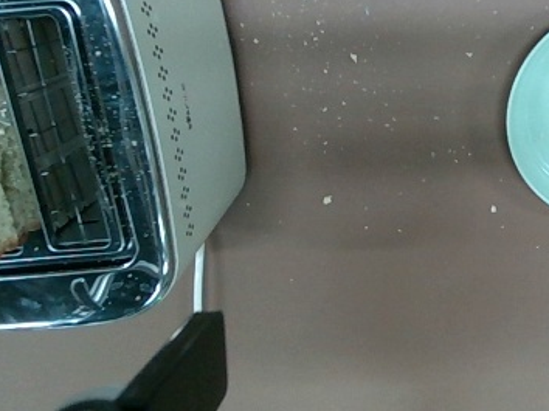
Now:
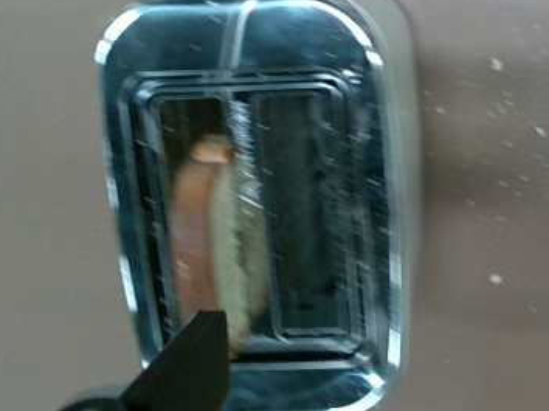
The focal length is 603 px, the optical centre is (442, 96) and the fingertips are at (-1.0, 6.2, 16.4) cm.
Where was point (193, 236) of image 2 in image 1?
out of view
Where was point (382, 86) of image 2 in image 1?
[111, 5]
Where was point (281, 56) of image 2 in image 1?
out of view
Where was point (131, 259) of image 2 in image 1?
out of view
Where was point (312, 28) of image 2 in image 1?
out of view
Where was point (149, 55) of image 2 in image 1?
out of view
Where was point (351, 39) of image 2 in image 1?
out of view
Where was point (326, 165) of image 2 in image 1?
[72, 84]
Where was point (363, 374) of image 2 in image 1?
[138, 279]
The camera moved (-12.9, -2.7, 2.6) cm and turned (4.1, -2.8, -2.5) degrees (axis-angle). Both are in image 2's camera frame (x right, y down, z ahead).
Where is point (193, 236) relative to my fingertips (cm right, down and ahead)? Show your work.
Match in image 1: out of view, so can't triangulate
Depth ≈ 27.2 cm
Right of the camera = (x − centre x) × depth ÷ focal length = (193 − 442) × 27.2 ÷ 603 = -11.2 cm
Down from the camera = (y − centre y) × depth ÷ focal length = (236 − 96) × 27.2 ÷ 603 = 6.3 cm
From the fingertips = (right, down, depth) − fingertips = (-11.2, 6.3, 27.2) − (-1.0, 6.2, 16.4) = (-10.2, 0.1, 10.8) cm
Is that point where the fingertips would close? no
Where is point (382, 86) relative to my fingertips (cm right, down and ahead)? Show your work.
Match in image 1: (111, 5)
Lens distortion: small
Corrected for the turn = (111, 5) rotated by (-4.1, 2.8, 2.5) degrees = (154, 37)
Parallax in x = 154 − 382 = -228 px
Pixels from centre = 154 − 442 = -288 px
Depth = (focal length × move right − pixels from centre × move ahead) ÷ parallax = (603 × (-12.9) − (-288) × 2.6) ÷ (-228) = (-7778.7 − (-748.8)) ÷ (-228) = -7029.9 ÷ (-228) = 30.8 cm
Right of the camera = (x − centre x) × depth ÷ focal length = (382 − 442) × 30.8 ÷ 603 = -3.1 cm
Down from the camera = (y − centre y) × depth ÷ focal length = (86 − 96) × 30.8 ÷ 603 = -0.5 cm
From the fingertips = (right, down, depth) − fingertips = (-3.1, -0.5, 30.8) − (-1.0, 6.2, 16.4) = (-2.1, -6.7, 14.4) cm
Is that point where the fingertips would close? no
